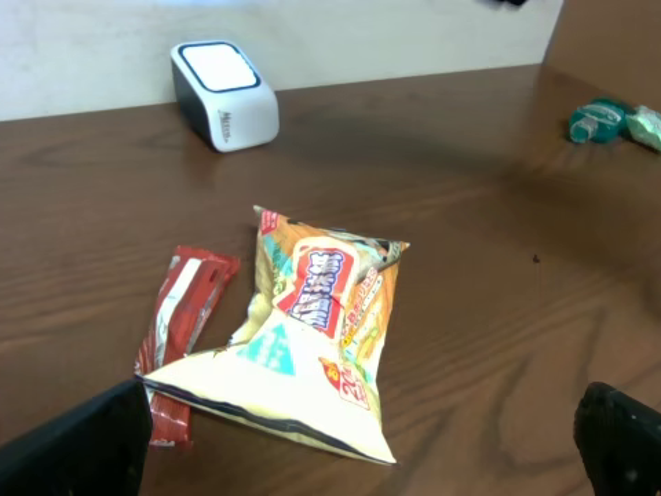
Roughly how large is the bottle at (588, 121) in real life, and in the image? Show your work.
Physical size: about 8.4 cm
Edge pixels: (569, 121), (624, 121)
Size in pixels = 624 - 569 = 55 px
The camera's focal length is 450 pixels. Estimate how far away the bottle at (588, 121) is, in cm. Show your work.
Depth = focal length * physical size / size in pixels = 450 * 8.4 / 55 = 68.7 cm
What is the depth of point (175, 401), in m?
0.264
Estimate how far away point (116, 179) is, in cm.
44.7
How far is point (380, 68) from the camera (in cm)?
76.1
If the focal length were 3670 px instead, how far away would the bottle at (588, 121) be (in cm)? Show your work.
Depth = focal length * physical size / size in pixels = 3670 * 8.4 / 55 = 560.5 cm
